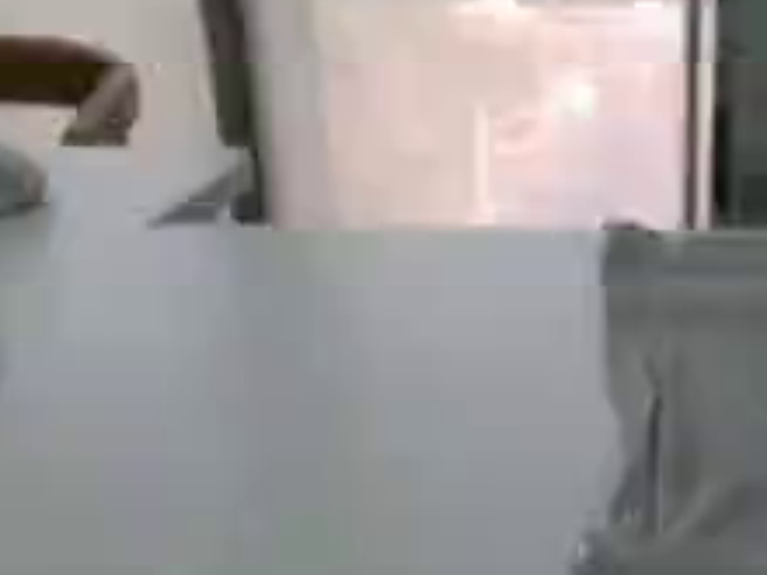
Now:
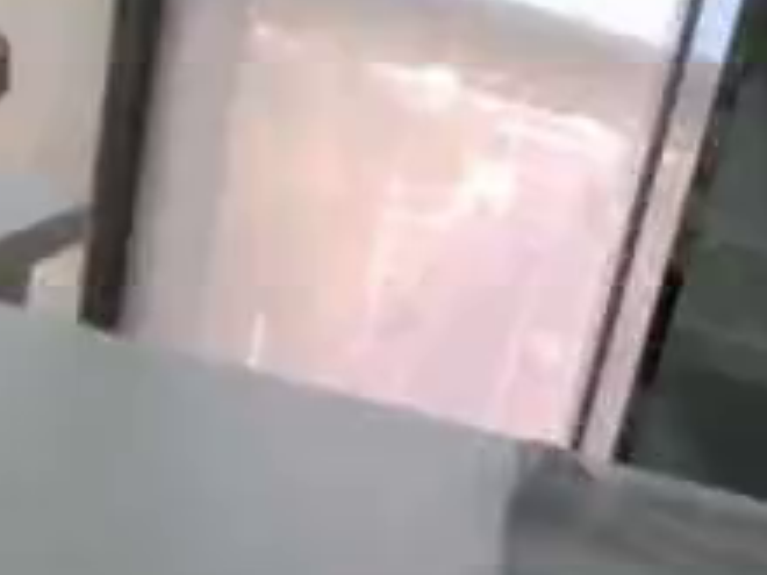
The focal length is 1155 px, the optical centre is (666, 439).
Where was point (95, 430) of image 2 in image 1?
[314, 277]
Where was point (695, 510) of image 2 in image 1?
[747, 244]
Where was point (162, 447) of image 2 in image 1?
[360, 277]
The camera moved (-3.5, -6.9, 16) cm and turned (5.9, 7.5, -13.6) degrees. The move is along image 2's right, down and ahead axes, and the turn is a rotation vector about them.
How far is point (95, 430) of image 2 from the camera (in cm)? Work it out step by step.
Same point in image 1: (314, 277)
Lens distortion: small
Corrected for the turn = (314, 277) rotated by (-5.9, -7.5, 13.6) degrees = (185, 292)
Shift in y = 292 − 430 = -138 px
Pixels from centre = 292 − 439 = -147 px
Depth = (focal length × move down − pixels from centre × move ahead) ÷ shift = (1155 × (-6.9) − (-147) × 16) ÷ (-138) = (-7969.5 − (-2352)) ÷ (-138) = -5617.5 ÷ (-138) = 40.7 cm
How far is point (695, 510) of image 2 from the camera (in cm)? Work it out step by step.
Same point in image 1: (747, 244)
Lens distortion: small
Corrected for the turn = (747, 244) rotated by (-5.9, -7.5, 13.6) degrees = (626, 370)
Shift in y = 370 − 510 = -140 px
Pixels from centre = 370 − 439 = -69 px
Depth = (focal length × move down − pixels from centre × move ahead) ÷ shift = (1155 × (-6.9) − (-69) × 16) ÷ (-140) = (-7969.5 − (-1104)) ÷ (-140) = -6865.5 ÷ (-140) = 49.0 cm
